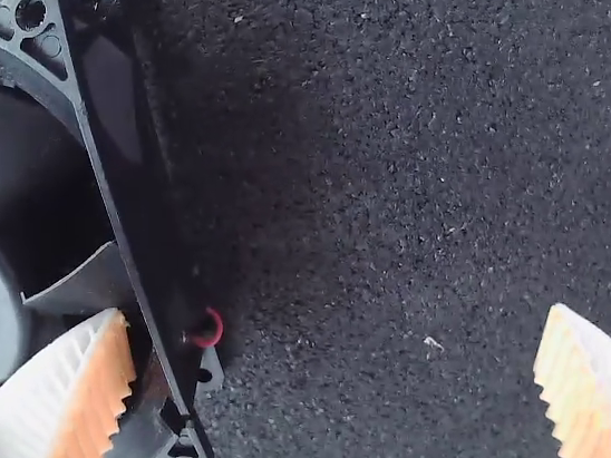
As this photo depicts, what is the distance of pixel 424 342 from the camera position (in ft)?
0.433

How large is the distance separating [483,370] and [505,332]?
0.037ft

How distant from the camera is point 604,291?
129mm

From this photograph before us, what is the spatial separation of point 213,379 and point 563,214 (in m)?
0.085

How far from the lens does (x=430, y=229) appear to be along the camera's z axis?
121mm

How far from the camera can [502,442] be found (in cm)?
14.8

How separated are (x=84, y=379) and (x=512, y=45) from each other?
9.7 cm

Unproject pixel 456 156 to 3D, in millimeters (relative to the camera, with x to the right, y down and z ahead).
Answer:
(29, -14, 114)

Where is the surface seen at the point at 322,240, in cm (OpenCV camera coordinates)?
(0.3, 0.2, 12.1)

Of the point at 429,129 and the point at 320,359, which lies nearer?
the point at 429,129

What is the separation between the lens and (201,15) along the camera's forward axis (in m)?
0.102

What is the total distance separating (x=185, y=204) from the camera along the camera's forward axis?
0.383 feet

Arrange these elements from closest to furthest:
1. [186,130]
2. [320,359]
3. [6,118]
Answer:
[6,118]
[186,130]
[320,359]

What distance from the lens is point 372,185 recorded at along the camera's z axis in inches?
4.59

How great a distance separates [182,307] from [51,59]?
5.0 cm

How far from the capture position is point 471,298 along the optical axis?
12.8 cm

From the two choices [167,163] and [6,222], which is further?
[167,163]

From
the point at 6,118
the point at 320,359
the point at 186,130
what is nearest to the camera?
the point at 6,118

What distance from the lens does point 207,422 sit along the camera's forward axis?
14.1 cm

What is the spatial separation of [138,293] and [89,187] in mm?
27

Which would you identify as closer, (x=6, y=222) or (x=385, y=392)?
(x=6, y=222)

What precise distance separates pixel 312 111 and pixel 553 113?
0.048 metres

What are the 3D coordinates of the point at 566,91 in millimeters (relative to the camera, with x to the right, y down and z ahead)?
(51, -27, 109)
